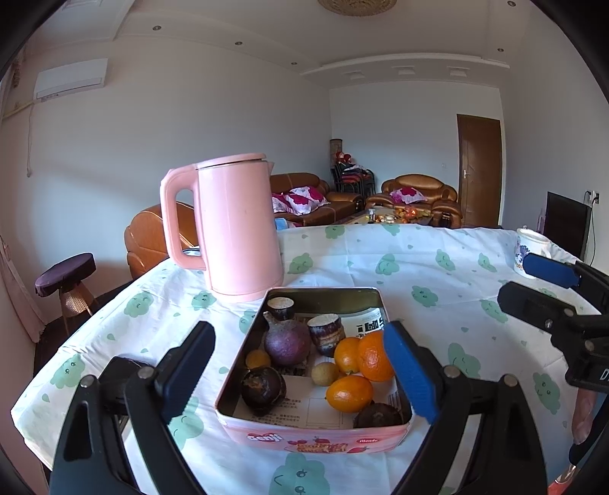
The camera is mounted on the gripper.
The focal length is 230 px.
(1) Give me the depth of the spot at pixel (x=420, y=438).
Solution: The distance from the camera to the spot at pixel (x=420, y=438) is 0.135 meters.
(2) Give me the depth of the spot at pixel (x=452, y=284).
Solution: The distance from the camera to the spot at pixel (x=452, y=284) is 0.358 meters.
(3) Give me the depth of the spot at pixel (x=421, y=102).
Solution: The distance from the camera to the spot at pixel (x=421, y=102) is 3.099 meters.
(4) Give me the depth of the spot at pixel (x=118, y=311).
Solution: The distance from the camera to the spot at pixel (x=118, y=311) is 0.283 meters.
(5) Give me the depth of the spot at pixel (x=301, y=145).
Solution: The distance from the camera to the spot at pixel (x=301, y=145) is 3.659 meters.
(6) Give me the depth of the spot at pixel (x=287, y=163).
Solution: The distance from the camera to the spot at pixel (x=287, y=163) is 3.477 meters.
